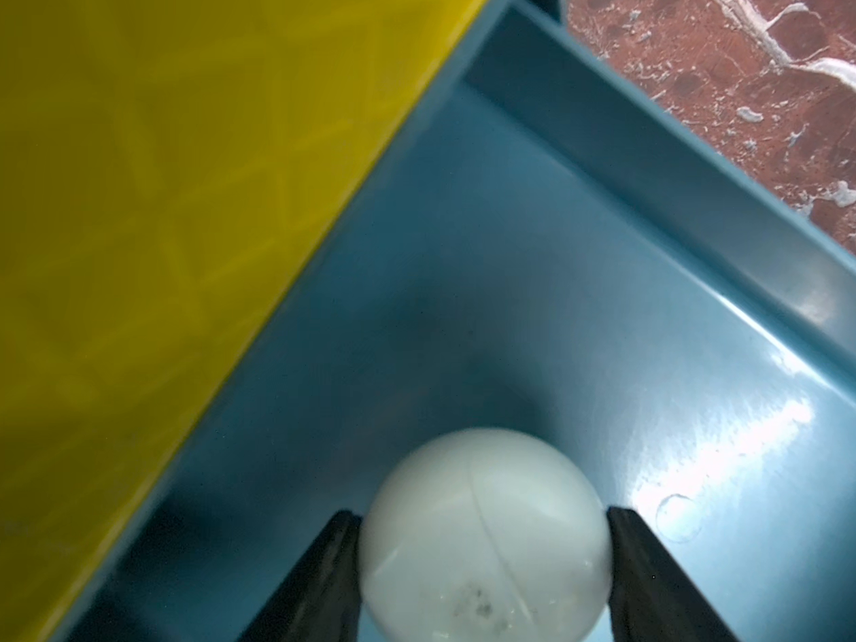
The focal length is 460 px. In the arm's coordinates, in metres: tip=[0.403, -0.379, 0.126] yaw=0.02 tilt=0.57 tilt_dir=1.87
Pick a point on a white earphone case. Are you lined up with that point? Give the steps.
White earphone case: pixel (484, 563)
Going straight down, the gripper lands at: (483, 526)
Offset right in the image ≈ 0.003 m
Offset up in the image ≈ 0.000 m
Image right, in the arm's axes = (cos(yaw), sin(yaw)) = (cos(0.02), sin(0.02)) = (1.000, 0.020)
Image up, in the arm's axes = (-sin(yaw), cos(yaw)) = (-0.020, 1.000)
Move = offset right × image right + offset up × image up = 0.003 × (1.000, 0.020) + 0.000 × (-0.020, 1.000) = (0.003, 0.000) m
Target = tip + move = (0.403, -0.379) + (0.003, 0.000) = (0.406, -0.379) m
Length of the move = √(0.003² + 0.000²) = 0.003 m
Lined up (within 0.02 m)? 0.003 < 0.02, so yes
